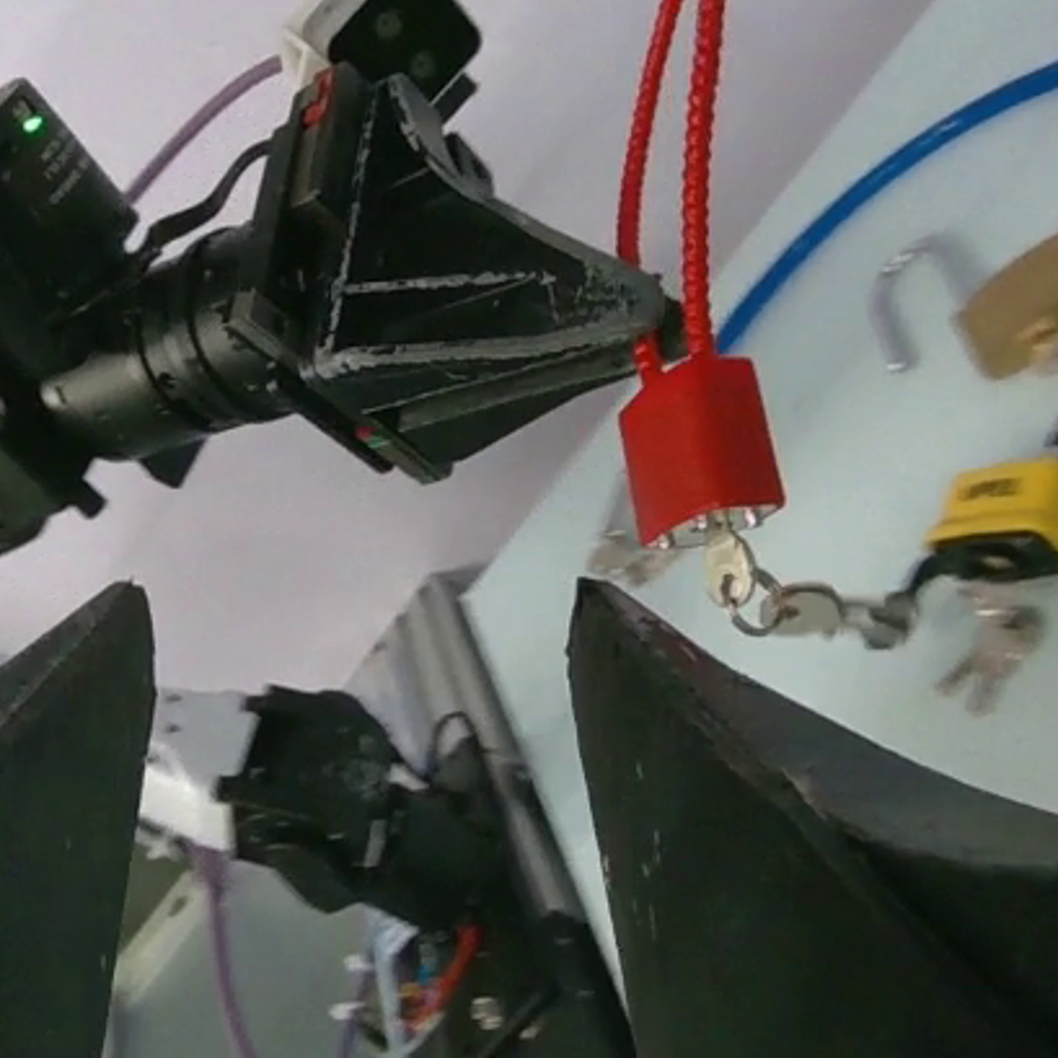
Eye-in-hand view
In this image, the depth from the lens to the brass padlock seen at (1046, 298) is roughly 0.446 meters.
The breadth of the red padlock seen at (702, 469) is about 0.028 meters.
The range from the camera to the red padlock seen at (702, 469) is 0.212 meters.
